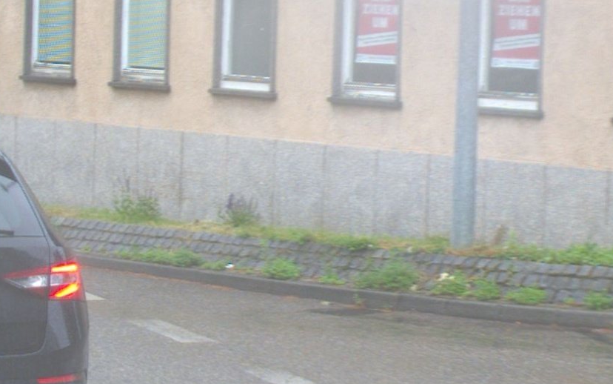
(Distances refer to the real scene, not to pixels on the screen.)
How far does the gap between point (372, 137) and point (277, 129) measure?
135 centimetres

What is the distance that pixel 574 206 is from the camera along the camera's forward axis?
22.6 m

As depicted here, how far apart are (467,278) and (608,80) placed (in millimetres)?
4370

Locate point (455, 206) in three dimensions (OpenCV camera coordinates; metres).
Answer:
(1.40, 0.14, 23.77)

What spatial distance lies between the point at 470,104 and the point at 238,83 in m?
3.37

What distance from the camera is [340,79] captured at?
25.0 metres

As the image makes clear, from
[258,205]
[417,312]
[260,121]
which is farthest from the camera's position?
[260,121]

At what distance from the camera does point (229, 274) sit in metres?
20.3

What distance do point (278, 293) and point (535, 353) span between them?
437cm

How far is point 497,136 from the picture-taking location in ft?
64.1

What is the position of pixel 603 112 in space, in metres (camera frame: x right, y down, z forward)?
(2.61, -0.69, 22.36)

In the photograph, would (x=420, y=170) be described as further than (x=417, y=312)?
Yes

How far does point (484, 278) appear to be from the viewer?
1845cm

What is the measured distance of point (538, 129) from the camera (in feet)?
75.2

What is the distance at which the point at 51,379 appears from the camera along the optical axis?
9.67m

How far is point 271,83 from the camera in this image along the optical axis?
2579 cm

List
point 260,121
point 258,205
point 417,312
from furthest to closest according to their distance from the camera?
point 260,121 → point 258,205 → point 417,312

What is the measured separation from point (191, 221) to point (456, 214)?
2573 millimetres

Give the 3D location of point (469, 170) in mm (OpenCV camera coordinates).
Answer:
(1519, -195, 23660)

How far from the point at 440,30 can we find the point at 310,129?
83.1 inches

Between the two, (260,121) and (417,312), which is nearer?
(417,312)

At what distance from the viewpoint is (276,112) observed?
25.6 m
